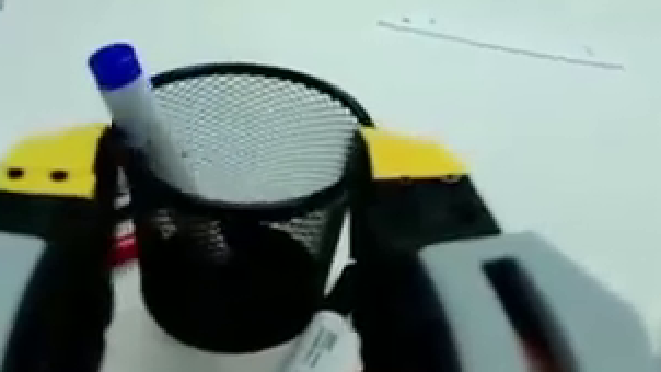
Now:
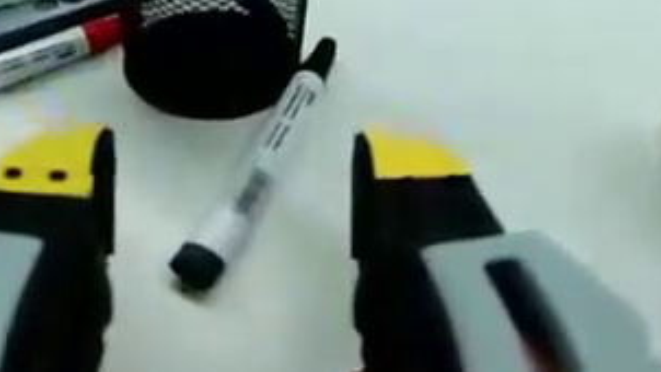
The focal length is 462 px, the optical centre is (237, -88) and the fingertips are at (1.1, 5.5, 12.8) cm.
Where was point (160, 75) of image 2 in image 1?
[178, 300]
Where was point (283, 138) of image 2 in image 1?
out of view
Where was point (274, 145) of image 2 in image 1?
out of view
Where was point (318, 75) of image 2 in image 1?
[340, 315]
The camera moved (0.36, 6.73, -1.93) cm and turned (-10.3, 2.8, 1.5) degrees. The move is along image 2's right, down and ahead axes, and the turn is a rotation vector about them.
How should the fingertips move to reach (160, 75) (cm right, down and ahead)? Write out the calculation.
Same point in image 1: (178, 300)
Lens distortion: too large to triangulate
Depth ≈ 16.5 cm
Right of the camera ≈ -2.9 cm
Down from the camera ≈ 6.2 cm
Offset = (right, down, depth) - fingertips = (-2.9, 6.2, 16.5) - (1.1, 5.5, 12.8) = (-4.0, 0.7, 3.7) cm
Would closing now pinch that exact spot? no
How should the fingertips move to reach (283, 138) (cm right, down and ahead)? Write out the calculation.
Same point in image 1: out of view, so can't triangulate
Depth ≈ 14.2 cm
Right of the camera ≈ 1.6 cm
Down from the camera ≈ 7.6 cm
Offset = (right, down, depth) - fingertips = (1.6, 7.6, 14.2) - (1.1, 5.5, 12.8) = (0.5, 2.1, 1.4) cm
Would closing now pinch that exact spot? no
